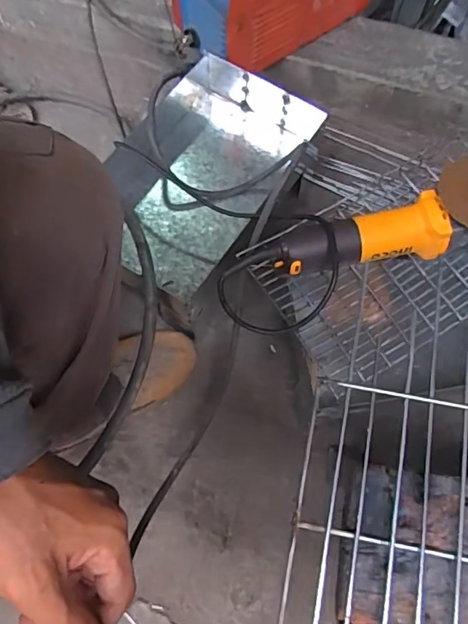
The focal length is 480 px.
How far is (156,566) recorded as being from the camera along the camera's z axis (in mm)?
645

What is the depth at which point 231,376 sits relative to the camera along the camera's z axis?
74.2 cm

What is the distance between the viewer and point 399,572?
28.6cm

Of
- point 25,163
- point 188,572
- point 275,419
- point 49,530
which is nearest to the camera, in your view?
point 49,530

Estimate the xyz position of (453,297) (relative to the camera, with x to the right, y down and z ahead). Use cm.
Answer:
(27.9, -1.8, 59.5)

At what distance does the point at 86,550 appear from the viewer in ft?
0.879

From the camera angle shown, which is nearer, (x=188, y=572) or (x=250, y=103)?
(x=188, y=572)

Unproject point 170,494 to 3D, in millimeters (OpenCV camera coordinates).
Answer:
(-87, 254, 675)

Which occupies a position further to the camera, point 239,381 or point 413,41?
point 413,41

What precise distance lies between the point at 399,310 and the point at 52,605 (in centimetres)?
47.9

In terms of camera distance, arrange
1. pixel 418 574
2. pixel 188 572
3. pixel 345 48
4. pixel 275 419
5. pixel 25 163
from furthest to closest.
pixel 345 48, pixel 275 419, pixel 188 572, pixel 25 163, pixel 418 574

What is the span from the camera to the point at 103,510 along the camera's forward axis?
0.916ft

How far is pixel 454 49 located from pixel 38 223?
84.2cm

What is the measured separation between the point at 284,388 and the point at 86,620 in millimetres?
503

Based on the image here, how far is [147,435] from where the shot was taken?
0.703m

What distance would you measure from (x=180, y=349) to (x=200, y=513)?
0.230 metres

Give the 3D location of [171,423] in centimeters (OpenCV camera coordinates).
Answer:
(-8.9, 16.3, 70.7)

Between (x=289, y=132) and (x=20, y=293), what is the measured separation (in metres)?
0.578

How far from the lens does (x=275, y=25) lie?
0.756 meters

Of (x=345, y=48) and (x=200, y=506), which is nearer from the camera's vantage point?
(x=200, y=506)

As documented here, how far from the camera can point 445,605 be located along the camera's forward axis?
28.1 cm

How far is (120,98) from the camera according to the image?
93.2 cm

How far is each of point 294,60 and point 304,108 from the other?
169 mm
